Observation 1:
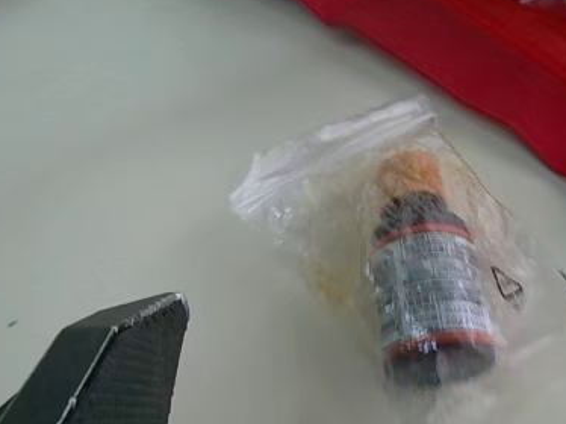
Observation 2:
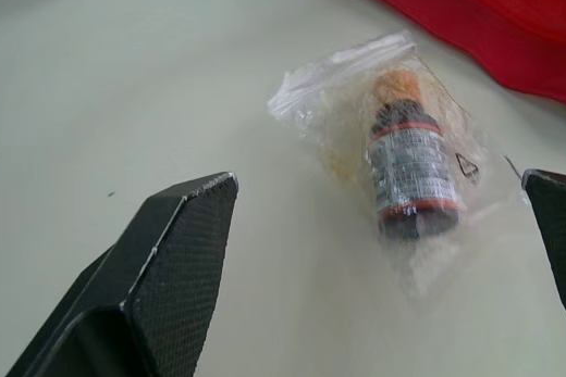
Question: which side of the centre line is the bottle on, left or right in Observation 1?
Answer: Right

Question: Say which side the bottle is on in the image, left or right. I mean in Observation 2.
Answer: Right

